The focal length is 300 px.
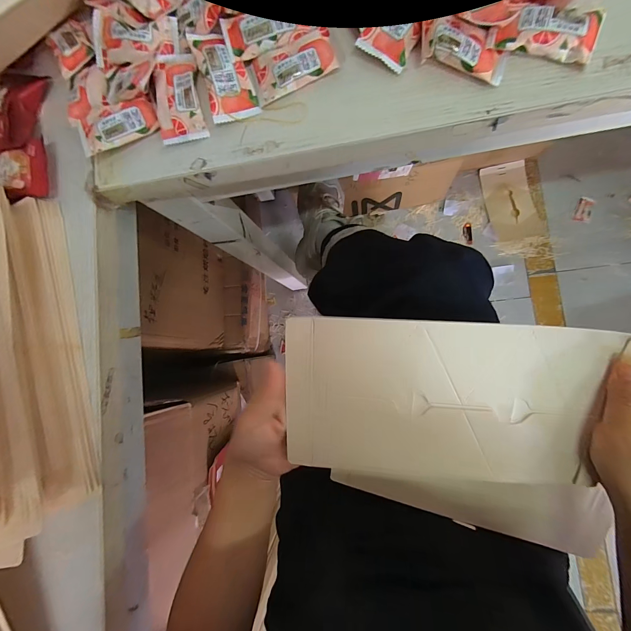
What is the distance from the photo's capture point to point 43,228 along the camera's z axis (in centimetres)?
26.6

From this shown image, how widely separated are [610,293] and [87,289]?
1.201 meters

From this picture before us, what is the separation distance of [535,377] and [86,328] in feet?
1.170

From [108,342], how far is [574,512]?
1.486 ft

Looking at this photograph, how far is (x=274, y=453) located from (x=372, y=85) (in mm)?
302

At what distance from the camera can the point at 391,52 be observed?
0.232 metres

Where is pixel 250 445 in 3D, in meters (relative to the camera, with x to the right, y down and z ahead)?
(-0.051, 0.102, 0.236)

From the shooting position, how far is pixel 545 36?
208 mm

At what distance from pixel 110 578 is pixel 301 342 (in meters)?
0.251

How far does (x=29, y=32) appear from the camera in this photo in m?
0.256

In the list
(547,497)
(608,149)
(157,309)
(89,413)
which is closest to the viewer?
(89,413)

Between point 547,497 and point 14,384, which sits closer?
point 14,384

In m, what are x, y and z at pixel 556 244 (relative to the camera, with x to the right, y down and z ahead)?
(0.694, -0.206, 0.875)

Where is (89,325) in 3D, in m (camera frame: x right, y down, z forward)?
(-0.196, 0.009, 0.263)

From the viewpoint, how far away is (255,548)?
0.888 ft

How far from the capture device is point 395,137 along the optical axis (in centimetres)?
24.4

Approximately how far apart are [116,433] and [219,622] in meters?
0.173

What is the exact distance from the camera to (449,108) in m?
0.226

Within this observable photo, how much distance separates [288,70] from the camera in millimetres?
238

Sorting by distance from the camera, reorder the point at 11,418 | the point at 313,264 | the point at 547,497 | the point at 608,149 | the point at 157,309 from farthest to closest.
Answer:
1. the point at 608,149
2. the point at 313,264
3. the point at 157,309
4. the point at 547,497
5. the point at 11,418

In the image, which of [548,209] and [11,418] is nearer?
[11,418]

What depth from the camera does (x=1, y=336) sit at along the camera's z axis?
0.688 feet

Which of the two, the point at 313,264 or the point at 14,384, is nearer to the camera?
the point at 14,384
